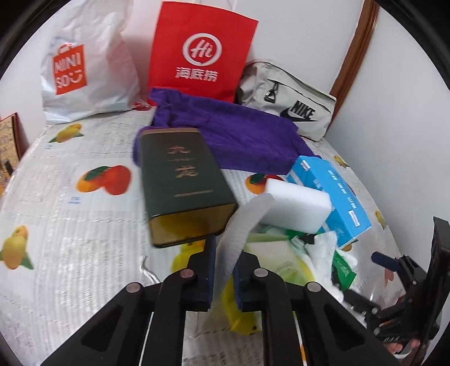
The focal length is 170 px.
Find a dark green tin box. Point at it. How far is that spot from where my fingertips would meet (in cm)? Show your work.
Where the fingertips would meet: pixel (221, 240), depth ≈ 13.1 cm
Dark green tin box: pixel (184, 180), depth ≈ 14.5 cm
Forward = object depth - fingertip depth = 14.5 - 13.1 = 1.4 cm
Right of the fingertips ≈ -3.2 cm
Down from the fingertips ≈ -4.7 cm
Straight-line distance = sqrt(forward^2 + right^2 + down^2) = sqrt(1.4^2 + (-3.2)^2 + (-4.7)^2) = 5.9 cm
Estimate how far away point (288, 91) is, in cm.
38.7
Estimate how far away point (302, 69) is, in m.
0.471
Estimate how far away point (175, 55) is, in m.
0.278
